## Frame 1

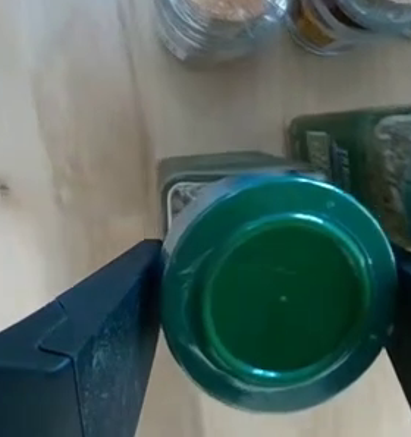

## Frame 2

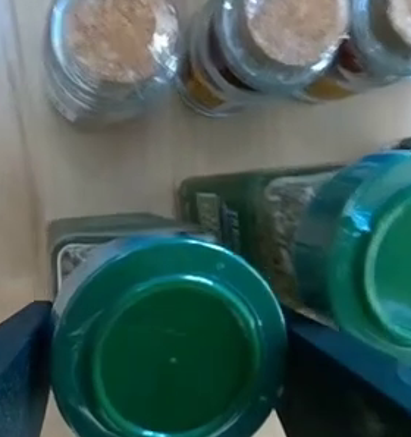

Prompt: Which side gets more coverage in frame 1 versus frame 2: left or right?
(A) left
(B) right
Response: (A) left

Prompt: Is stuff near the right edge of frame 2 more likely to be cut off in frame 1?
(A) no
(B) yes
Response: (B) yes

